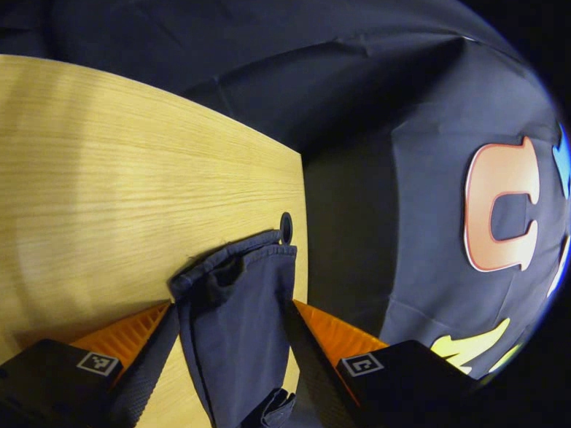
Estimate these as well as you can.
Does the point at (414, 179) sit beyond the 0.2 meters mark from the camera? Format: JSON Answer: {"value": true}
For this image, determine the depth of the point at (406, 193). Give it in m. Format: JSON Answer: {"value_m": 0.401}
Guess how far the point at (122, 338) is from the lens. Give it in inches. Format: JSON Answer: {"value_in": 2.9}
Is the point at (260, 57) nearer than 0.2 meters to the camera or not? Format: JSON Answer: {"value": false}
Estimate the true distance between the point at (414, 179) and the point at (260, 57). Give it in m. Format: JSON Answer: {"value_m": 0.411}
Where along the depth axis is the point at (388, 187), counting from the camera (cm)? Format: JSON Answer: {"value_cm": 41.2}
